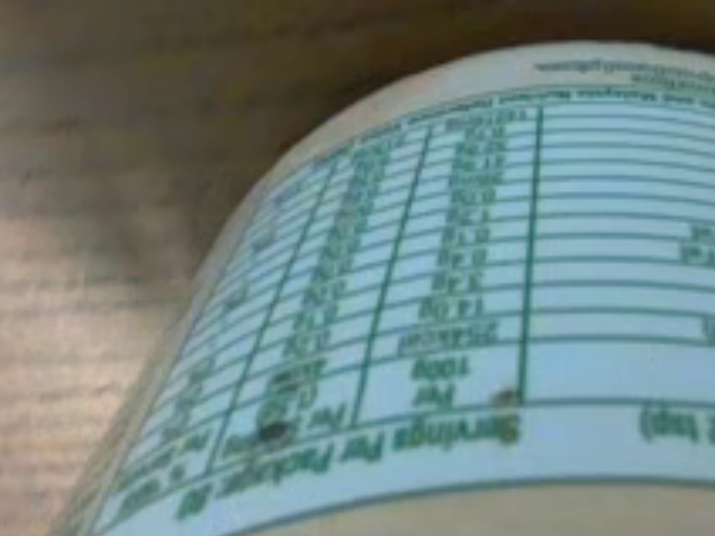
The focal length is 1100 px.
| real distance the spot at (129, 129) to the spot at (251, 109) | 0.011 metres. |
| the spot at (500, 133) depth estimate | 0.073 metres. |
| the spot at (173, 102) depth from viewpoint | 0.093 metres. |
